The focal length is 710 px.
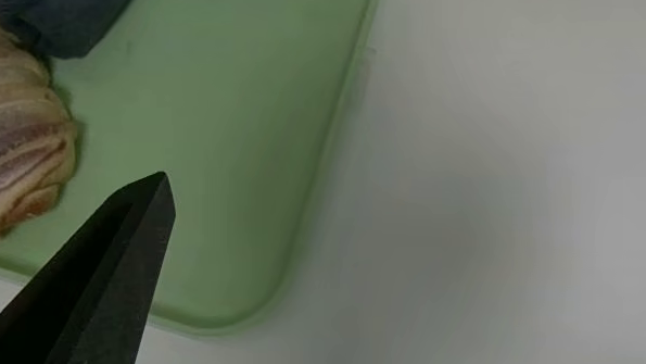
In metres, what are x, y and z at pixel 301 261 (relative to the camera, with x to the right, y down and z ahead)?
(-0.009, 0.034, 0.300)

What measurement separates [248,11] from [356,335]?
0.511 feet

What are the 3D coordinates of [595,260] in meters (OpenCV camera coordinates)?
(0.112, 0.032, 0.279)

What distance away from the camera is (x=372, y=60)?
31.8 centimetres

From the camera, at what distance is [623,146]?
0.289 metres

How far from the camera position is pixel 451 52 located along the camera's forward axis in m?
0.313

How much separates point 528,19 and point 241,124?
0.136m

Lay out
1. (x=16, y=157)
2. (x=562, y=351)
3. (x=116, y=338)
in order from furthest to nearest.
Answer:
(x=16, y=157) > (x=562, y=351) > (x=116, y=338)

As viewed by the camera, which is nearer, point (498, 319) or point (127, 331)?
point (127, 331)

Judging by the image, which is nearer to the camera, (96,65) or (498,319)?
(498,319)

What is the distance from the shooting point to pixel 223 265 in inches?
11.96

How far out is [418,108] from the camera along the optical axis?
0.309 metres

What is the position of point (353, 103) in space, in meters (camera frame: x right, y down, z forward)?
(0.014, -0.034, 0.314)

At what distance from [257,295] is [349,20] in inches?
5.09

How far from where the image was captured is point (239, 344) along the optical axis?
0.295 m

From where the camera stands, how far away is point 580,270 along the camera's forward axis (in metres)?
0.279

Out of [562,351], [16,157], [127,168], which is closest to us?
[562,351]

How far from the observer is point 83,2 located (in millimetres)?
304

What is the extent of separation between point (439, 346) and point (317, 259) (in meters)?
0.062

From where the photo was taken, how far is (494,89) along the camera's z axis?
305 millimetres

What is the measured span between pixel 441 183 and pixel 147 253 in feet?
0.669

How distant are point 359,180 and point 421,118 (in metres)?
0.038
